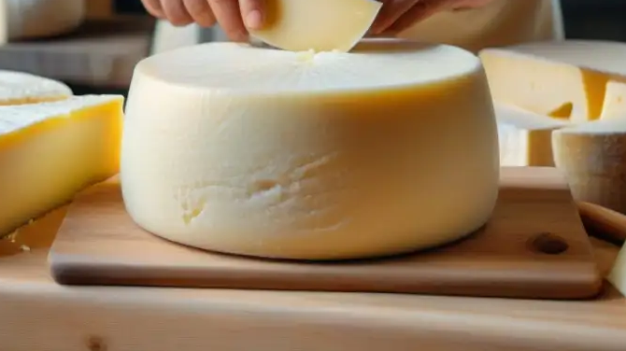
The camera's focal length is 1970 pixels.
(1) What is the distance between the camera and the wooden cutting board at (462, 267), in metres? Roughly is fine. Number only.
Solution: 1.4
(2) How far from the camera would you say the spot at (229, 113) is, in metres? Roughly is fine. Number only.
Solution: 1.4
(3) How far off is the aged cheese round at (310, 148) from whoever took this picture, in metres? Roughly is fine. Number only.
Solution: 1.4
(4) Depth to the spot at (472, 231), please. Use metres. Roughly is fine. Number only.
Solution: 1.5
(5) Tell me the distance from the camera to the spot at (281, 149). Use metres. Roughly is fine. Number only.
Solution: 1.4
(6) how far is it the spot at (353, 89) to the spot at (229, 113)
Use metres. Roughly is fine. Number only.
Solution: 0.1
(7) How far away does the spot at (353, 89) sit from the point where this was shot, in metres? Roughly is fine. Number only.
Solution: 1.4
